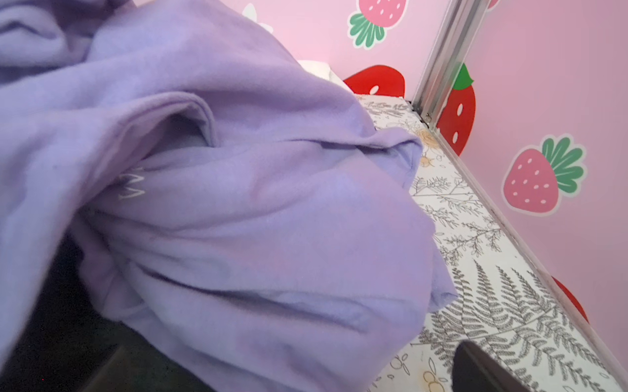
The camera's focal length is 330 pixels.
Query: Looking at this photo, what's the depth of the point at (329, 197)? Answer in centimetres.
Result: Around 12.8 cm.
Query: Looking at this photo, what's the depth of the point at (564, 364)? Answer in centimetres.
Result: Around 23.3 cm.
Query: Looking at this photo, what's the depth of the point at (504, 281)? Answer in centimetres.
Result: Around 27.3 cm.
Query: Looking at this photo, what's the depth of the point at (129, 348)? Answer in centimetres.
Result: Around 11.3 cm.
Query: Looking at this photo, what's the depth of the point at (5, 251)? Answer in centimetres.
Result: Around 7.0 cm.
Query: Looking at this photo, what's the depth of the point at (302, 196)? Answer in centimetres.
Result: Around 12.4 cm.
